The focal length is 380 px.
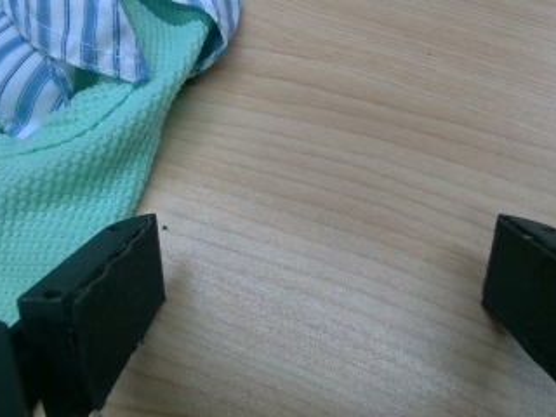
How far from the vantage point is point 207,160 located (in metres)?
0.12

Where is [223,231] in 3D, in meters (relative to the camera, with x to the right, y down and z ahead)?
(-0.015, 0.007, 0.106)

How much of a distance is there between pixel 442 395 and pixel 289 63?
0.376 ft

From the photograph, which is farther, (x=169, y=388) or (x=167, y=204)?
(x=167, y=204)

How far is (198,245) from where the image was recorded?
0.10m

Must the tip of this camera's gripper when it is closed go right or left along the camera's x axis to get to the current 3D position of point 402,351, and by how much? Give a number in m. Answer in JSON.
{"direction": "right", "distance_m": 0.017}

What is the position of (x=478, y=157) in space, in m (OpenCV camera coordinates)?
(0.063, -0.016, 0.115)

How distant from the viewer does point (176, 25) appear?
12.7 cm

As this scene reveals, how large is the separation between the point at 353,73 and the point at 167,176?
0.243ft

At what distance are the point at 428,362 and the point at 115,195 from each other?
0.09 meters

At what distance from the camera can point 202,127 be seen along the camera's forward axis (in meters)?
0.12

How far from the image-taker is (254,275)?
0.10 meters

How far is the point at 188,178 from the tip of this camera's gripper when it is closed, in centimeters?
4.3

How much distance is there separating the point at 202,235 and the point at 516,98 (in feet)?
0.38

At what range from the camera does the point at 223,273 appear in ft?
0.33

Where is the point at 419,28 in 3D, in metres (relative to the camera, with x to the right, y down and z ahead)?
(0.055, -0.070, 0.145)

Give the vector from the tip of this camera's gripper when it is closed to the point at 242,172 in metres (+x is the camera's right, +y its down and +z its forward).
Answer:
(-0.023, -0.017, 0.004)

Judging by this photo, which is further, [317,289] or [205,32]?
[205,32]

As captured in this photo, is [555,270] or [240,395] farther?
[240,395]

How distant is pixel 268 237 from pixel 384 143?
4.9cm

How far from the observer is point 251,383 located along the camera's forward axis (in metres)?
0.09

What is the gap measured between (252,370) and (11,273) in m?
0.07

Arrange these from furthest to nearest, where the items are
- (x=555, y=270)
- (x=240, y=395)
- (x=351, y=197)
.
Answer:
1. (x=351, y=197)
2. (x=240, y=395)
3. (x=555, y=270)

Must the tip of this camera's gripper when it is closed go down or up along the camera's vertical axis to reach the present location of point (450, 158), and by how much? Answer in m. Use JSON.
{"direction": "up", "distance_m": 0.022}

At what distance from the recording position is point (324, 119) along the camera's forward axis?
125mm

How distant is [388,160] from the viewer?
0.380 ft

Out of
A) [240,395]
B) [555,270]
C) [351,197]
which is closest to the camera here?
[555,270]
